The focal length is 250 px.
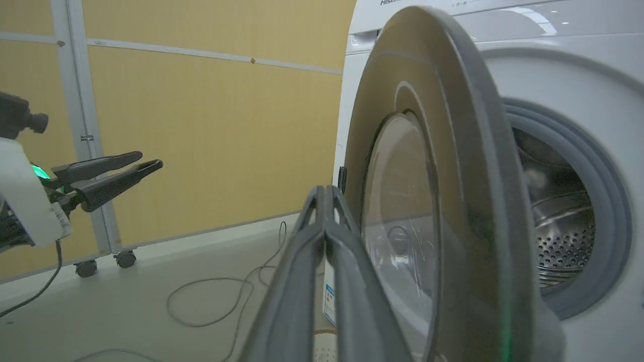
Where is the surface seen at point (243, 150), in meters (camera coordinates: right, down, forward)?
(-0.336, -0.127, 1.067)

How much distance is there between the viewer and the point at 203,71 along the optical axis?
0.875 metres

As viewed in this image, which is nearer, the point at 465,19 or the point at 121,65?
the point at 465,19

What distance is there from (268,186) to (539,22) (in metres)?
1.082

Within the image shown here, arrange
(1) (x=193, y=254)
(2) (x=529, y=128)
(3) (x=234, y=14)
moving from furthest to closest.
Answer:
(1) (x=193, y=254), (3) (x=234, y=14), (2) (x=529, y=128)

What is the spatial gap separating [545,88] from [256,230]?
1.187 metres

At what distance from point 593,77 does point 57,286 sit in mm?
1433

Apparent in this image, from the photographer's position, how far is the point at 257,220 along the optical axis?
1225 mm

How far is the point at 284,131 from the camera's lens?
115.1 cm

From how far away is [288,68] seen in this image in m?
1.054

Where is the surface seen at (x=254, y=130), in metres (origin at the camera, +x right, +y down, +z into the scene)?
(-0.286, -0.211, 1.067)

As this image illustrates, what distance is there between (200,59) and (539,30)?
0.929 m

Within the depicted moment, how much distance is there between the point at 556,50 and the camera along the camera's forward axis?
260mm

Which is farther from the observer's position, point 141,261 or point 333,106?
point 333,106

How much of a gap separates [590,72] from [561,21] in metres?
0.063

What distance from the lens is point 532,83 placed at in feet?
0.953

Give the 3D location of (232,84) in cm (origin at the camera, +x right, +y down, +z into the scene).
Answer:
(-34.0, -36.7, 94.7)

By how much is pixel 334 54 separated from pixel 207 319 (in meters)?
1.168

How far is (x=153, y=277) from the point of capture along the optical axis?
2.982 ft

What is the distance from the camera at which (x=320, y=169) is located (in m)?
1.352

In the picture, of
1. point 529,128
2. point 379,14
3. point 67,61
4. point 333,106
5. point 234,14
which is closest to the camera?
point 529,128

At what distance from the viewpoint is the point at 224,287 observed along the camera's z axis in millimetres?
890
